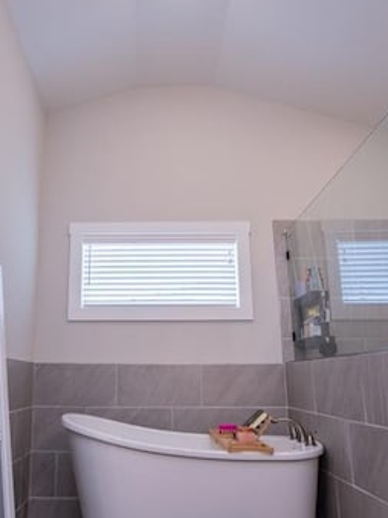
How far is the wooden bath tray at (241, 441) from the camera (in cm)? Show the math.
Edge pixels: (212, 442), (271, 446)
True size ≈ 27.6 cm
Size in pixels = √((271 - 212)² + (446 - 442)²) = 59 px
Focal length ≈ 400 px
Distance from the camera = focal length × true size / size in pixels = 400 × 27.6 / 59 = 187.1 cm
